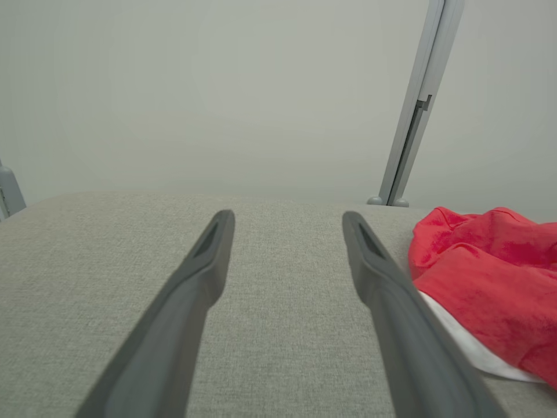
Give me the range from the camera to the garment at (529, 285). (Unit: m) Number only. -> 0.184
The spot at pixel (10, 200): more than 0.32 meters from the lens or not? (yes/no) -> Yes
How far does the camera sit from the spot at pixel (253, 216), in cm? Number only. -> 37.3
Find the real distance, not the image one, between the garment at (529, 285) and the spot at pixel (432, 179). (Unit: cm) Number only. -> 57.0
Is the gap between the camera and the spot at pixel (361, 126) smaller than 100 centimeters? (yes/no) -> Yes
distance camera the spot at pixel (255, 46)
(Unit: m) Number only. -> 0.565
